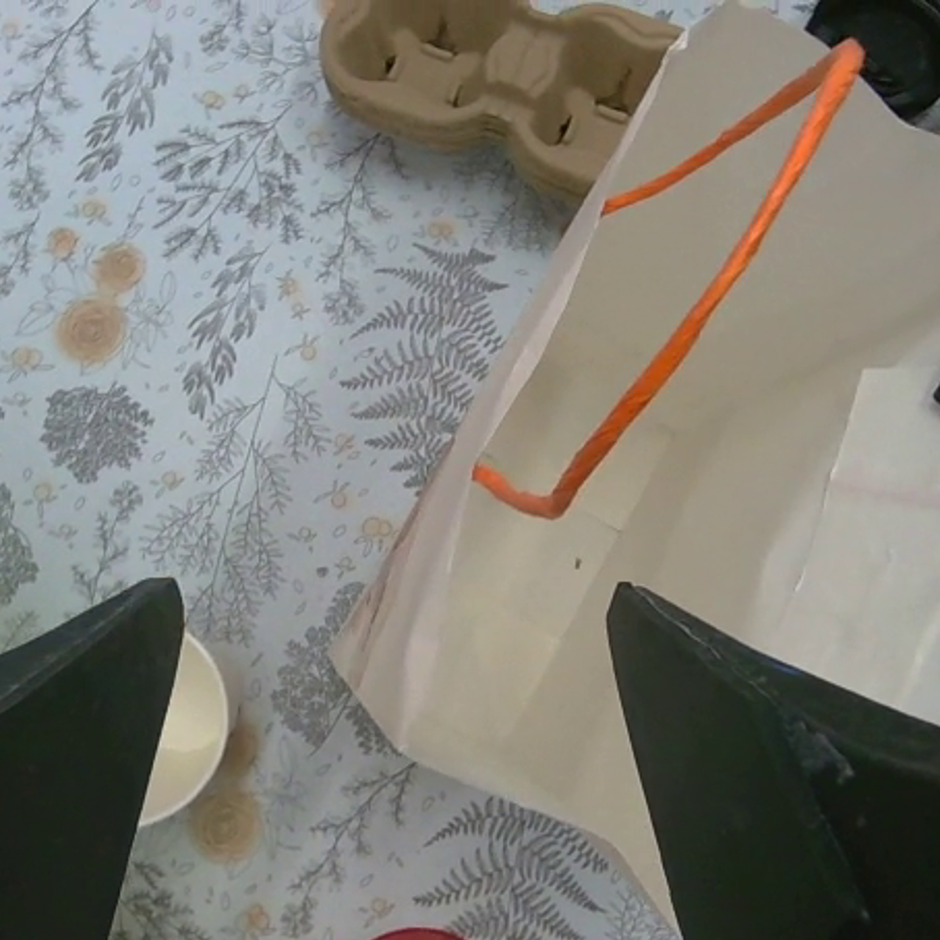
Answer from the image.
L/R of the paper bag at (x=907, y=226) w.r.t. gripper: right
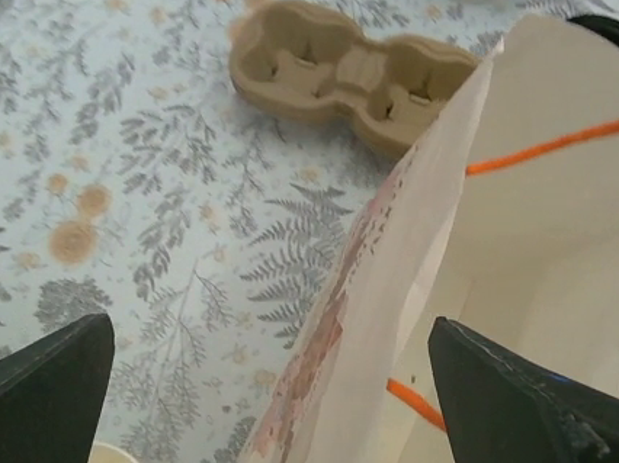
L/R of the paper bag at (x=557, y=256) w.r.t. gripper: right
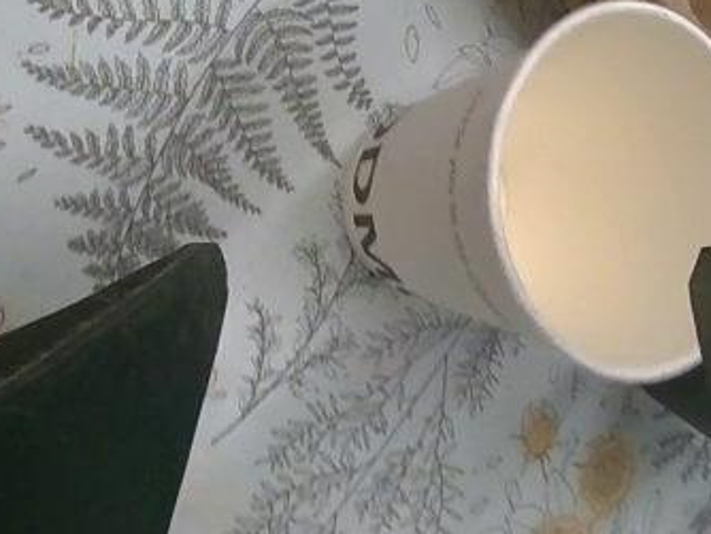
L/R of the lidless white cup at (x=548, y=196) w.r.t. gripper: right
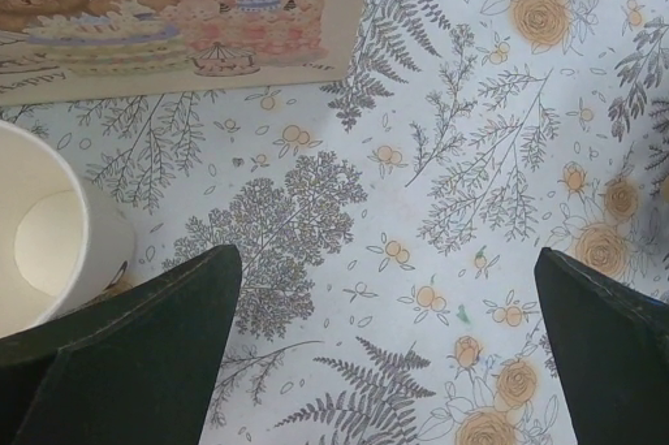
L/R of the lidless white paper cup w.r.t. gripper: left
